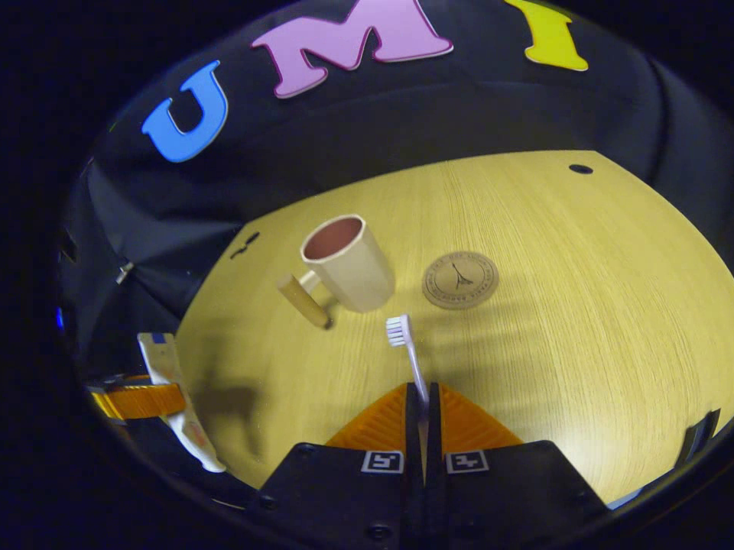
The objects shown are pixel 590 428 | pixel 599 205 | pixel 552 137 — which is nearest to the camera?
pixel 590 428

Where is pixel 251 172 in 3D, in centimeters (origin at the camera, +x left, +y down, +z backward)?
(30.5, -29.1, -52.8)

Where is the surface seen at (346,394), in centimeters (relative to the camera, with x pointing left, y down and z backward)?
(2.6, 13.8, -22.6)

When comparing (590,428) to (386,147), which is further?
(386,147)

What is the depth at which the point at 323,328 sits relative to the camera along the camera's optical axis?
11.91 inches

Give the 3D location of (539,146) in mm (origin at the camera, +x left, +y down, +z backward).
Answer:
(-391, -366, -407)

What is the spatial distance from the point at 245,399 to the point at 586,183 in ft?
2.251

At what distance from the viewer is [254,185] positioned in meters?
0.567

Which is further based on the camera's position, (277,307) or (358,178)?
(358,178)

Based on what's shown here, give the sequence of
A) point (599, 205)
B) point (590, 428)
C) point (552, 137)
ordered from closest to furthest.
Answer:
1. point (590, 428)
2. point (599, 205)
3. point (552, 137)

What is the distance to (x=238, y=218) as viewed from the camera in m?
0.666

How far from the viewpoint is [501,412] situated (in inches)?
5.84

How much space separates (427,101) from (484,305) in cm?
45.2

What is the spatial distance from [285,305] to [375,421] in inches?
11.82

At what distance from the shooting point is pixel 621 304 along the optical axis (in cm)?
14.5

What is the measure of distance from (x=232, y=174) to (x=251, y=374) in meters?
0.536

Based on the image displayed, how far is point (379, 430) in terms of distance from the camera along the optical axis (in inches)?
3.46

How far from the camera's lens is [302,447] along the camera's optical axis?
2.62 inches

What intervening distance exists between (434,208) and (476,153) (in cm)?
25.7

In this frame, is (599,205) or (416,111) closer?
(599,205)

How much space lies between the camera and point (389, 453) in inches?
2.51

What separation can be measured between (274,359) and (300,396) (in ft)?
0.263

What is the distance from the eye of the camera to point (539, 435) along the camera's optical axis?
11.7 cm
